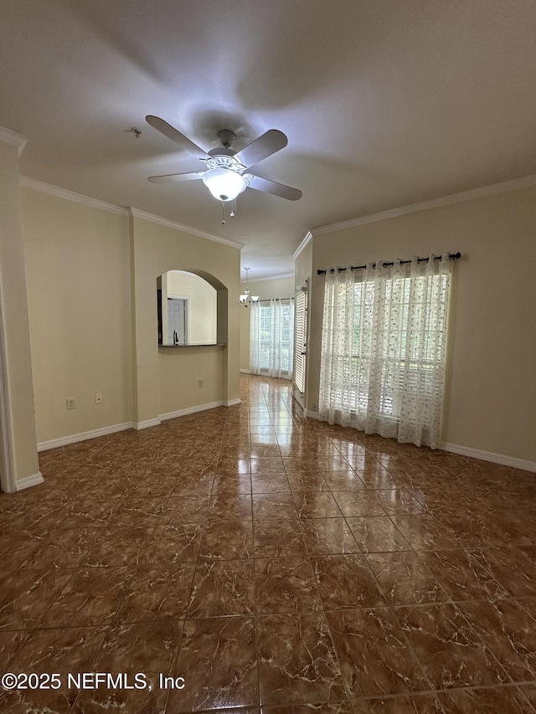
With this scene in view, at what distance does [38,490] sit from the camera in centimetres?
235

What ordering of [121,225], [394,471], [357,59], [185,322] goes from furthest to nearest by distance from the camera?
[185,322]
[121,225]
[394,471]
[357,59]

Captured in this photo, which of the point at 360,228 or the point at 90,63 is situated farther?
the point at 360,228

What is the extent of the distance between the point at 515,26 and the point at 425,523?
8.98 feet

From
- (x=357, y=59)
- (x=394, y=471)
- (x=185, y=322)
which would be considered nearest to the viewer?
(x=357, y=59)

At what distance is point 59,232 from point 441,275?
4035 mm

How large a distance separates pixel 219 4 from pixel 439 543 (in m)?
3.03

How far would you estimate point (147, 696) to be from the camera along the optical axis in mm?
1054

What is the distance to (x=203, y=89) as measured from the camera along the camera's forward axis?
1.71 metres

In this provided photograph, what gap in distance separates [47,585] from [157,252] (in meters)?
3.47

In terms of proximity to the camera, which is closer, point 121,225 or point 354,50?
point 354,50

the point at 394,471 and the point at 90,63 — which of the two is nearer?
the point at 90,63

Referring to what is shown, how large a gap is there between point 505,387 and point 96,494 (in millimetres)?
3790

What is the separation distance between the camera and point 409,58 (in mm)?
1489

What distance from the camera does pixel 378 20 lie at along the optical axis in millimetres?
1311

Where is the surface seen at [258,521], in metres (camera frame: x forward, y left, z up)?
(2.02, 0.07, -1.13)

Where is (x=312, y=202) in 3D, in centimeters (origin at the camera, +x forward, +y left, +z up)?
(320, -49, 169)

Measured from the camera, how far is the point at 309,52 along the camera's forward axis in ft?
4.83

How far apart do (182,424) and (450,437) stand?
10.7 ft

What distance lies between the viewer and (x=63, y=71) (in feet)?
5.28

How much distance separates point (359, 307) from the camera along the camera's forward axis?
3703mm

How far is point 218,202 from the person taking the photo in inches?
127

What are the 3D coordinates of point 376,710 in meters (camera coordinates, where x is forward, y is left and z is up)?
(1.02, -0.38, -1.23)
